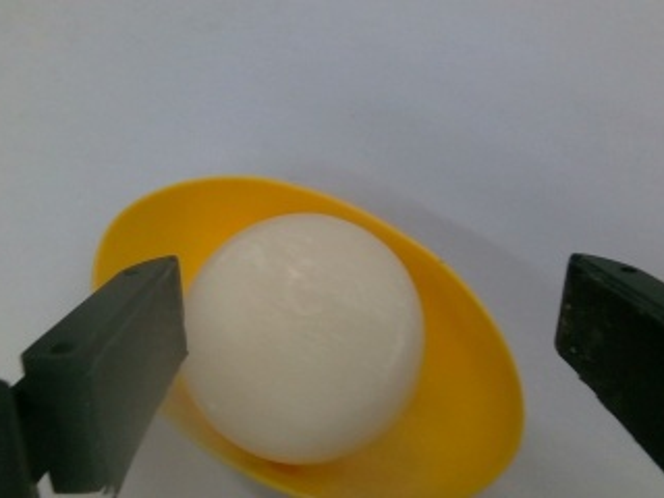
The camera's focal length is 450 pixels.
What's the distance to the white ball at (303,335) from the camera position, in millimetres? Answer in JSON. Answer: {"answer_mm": 114}
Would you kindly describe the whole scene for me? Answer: A smooth, off-white round object sits in a yellow, oval-shaped dish. The dish rests on a plain, pale surface with a soft shadow beside it. Dark gripper jaws reach in from the left and right sides of the view.
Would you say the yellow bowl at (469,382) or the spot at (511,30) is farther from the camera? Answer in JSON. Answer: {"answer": "spot at (511,30)"}
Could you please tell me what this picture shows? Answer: The picture shows a white ball resting in an oval yellow bowl on a pale surface, with dark gripper jaws at the left and right edges.
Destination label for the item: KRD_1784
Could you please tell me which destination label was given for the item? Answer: The destination label given is KRD_1784.
